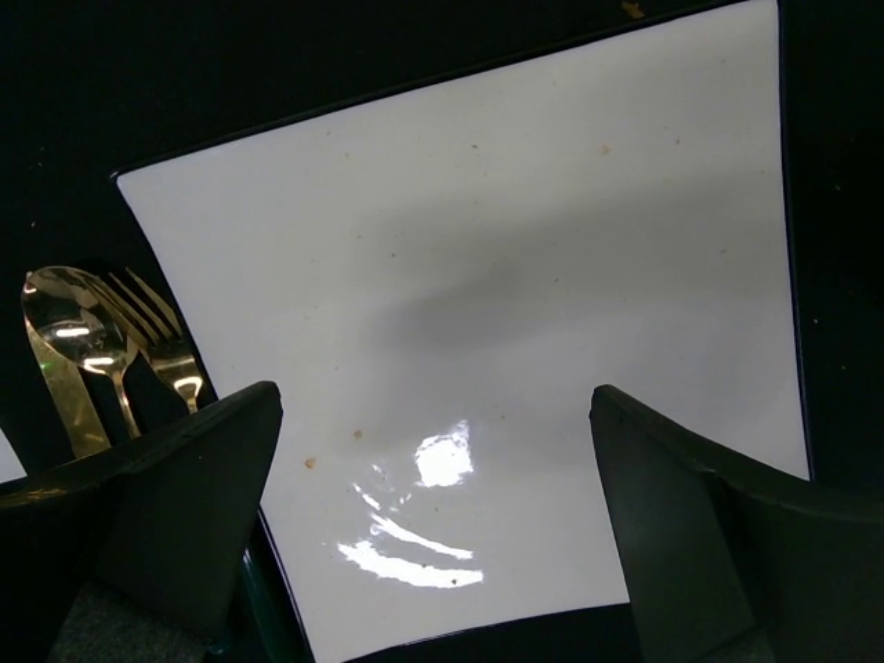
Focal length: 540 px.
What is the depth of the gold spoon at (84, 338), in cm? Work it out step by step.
Physical size ≈ 6.3 cm
Edges: (40, 269), (130, 408)
Apparent size = √((130 − 40)² + (408 − 269)²) = 166 px
Distance = focal length × physical size / apparent size = 540 × 6.3 / 166 = 20.5 cm
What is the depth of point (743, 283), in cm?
18.8
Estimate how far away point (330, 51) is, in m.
0.18
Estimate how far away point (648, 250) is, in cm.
18.8
